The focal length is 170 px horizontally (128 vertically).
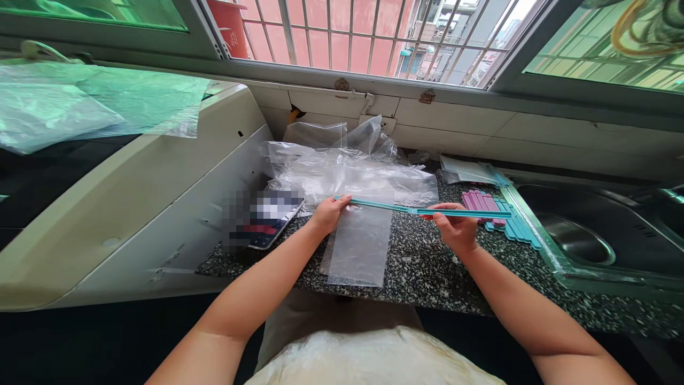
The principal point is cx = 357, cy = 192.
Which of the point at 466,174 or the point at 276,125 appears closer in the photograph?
the point at 466,174

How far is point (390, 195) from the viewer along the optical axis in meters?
0.35

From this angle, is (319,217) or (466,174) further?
(466,174)

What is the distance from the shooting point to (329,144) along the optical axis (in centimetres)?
53.7

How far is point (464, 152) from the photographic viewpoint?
0.63 meters

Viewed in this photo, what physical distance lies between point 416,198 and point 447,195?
0.10 meters

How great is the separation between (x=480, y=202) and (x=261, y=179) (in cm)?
63.5

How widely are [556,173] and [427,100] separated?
685 mm

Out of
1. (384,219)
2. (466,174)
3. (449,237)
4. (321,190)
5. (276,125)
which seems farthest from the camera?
(276,125)

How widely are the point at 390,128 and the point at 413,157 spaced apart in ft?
0.49

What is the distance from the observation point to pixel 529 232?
397 mm

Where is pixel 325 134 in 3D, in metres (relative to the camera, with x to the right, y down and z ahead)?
(-0.097, -0.234, 0.509)

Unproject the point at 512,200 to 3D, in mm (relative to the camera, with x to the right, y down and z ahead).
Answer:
(445, 29, 483)

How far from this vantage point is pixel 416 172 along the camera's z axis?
43.1cm

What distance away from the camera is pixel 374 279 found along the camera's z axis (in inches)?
11.52

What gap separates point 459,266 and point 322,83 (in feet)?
2.25

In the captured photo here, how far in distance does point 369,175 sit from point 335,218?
0.586ft

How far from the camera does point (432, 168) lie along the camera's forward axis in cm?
56.5

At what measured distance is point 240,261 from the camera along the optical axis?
306 millimetres

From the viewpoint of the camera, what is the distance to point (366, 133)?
550 millimetres

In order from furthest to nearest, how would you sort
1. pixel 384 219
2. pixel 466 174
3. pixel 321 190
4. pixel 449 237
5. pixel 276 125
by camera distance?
1. pixel 276 125
2. pixel 466 174
3. pixel 321 190
4. pixel 384 219
5. pixel 449 237

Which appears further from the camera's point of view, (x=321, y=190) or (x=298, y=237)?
(x=321, y=190)

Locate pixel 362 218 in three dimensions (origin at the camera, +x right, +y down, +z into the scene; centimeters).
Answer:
(0.9, 6.7, 32.0)
